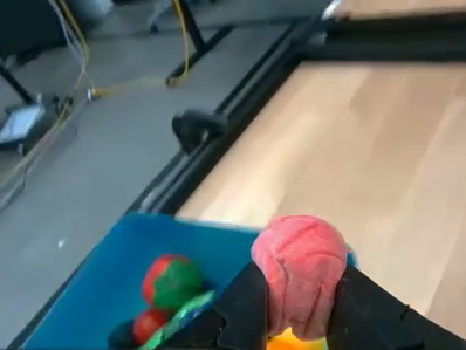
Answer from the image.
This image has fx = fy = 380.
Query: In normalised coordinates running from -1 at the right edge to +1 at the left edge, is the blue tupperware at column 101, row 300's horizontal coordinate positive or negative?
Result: positive
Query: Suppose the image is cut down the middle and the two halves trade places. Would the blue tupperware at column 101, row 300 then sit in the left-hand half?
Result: no
